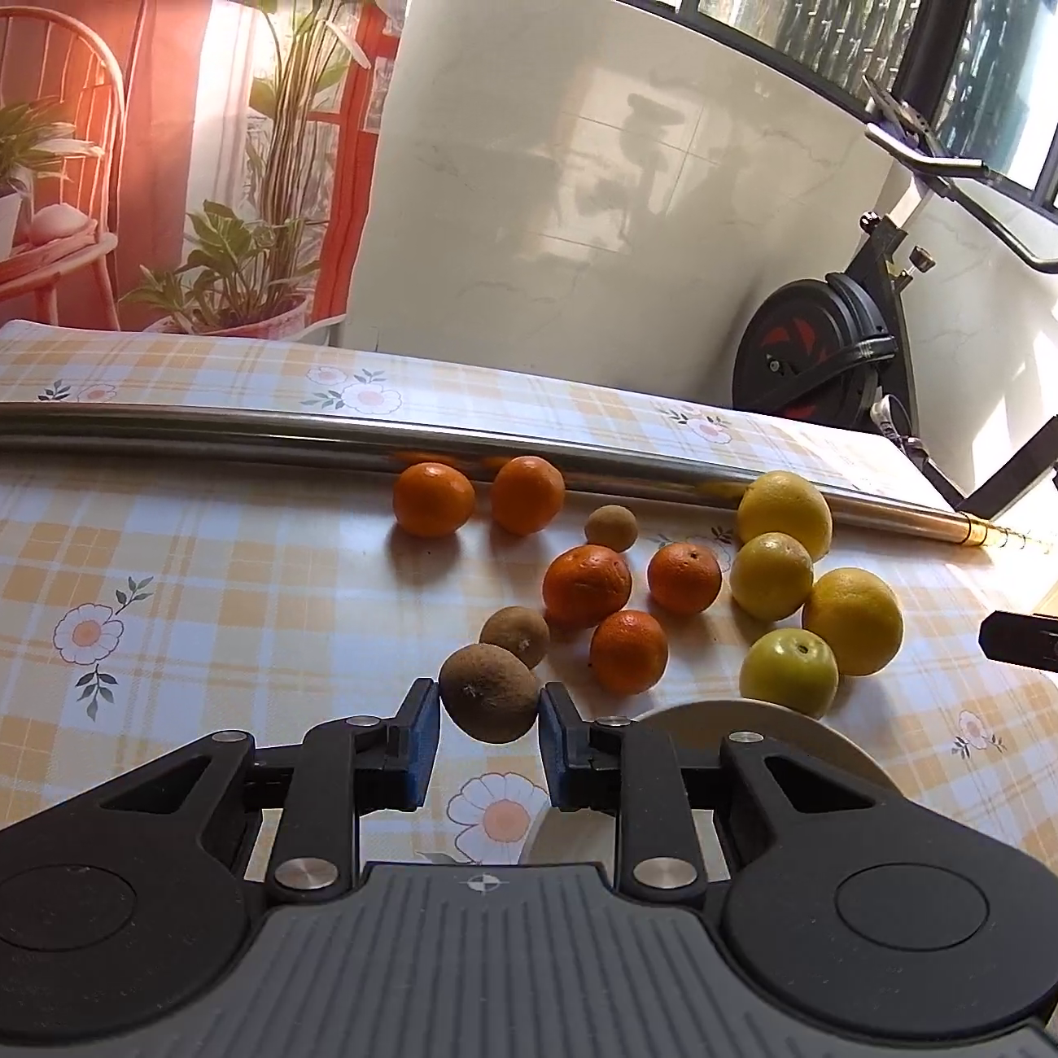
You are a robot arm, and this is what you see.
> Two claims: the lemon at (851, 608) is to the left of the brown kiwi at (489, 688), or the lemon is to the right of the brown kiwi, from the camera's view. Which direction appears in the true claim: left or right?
Right.
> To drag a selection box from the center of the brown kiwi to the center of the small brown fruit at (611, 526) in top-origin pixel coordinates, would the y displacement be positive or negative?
Negative.
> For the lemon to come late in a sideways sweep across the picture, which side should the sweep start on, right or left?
Left.
